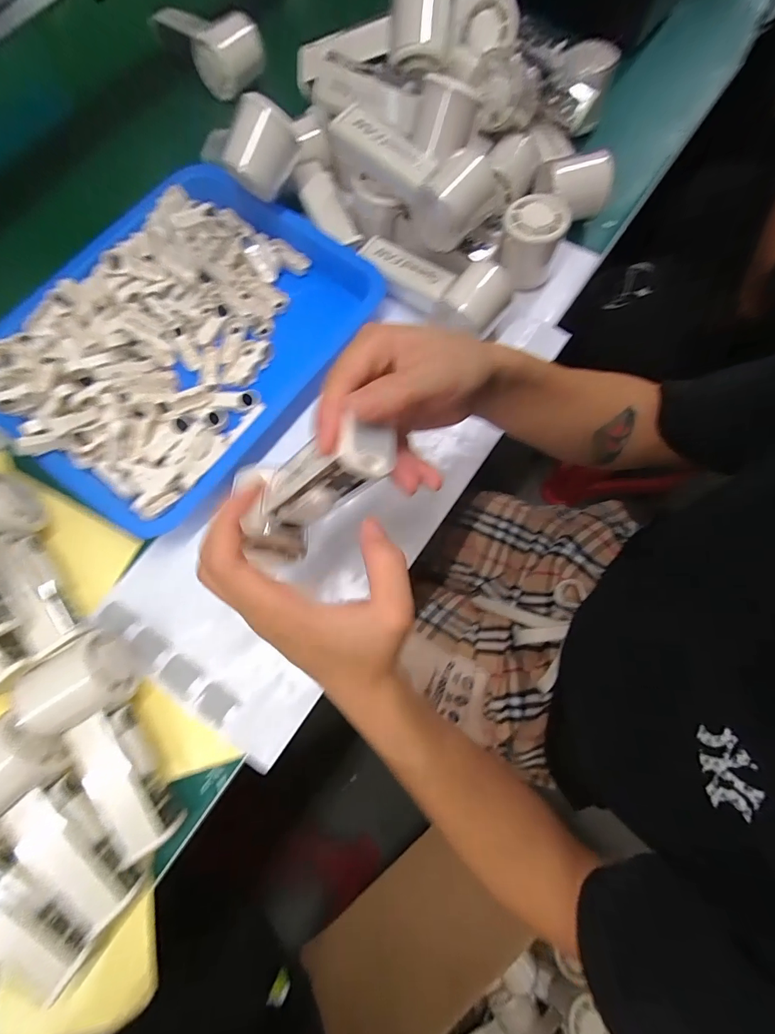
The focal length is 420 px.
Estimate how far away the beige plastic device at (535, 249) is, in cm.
40.9
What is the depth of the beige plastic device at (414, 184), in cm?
38.5
